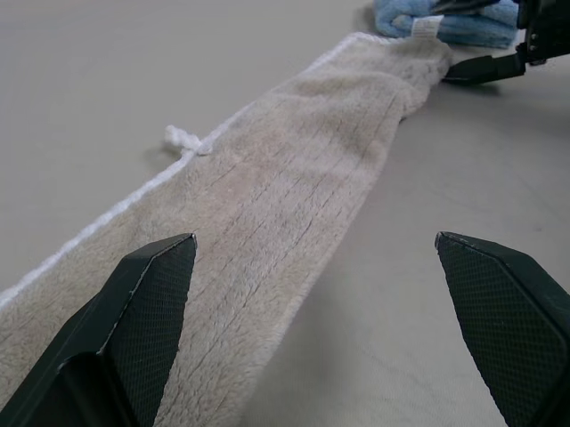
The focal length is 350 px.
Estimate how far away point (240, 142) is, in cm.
22.1
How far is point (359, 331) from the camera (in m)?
0.151
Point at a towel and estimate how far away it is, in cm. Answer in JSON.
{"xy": [492, 27], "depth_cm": 35.4}
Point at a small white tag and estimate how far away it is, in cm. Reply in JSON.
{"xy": [424, 27], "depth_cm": 35.5}
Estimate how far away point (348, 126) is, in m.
0.234
